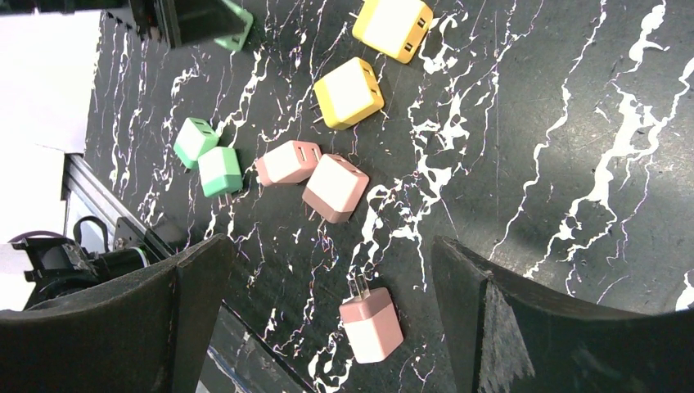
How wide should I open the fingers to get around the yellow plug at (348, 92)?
49 mm

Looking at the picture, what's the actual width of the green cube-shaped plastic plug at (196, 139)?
51 mm

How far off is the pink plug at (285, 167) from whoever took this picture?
296 mm

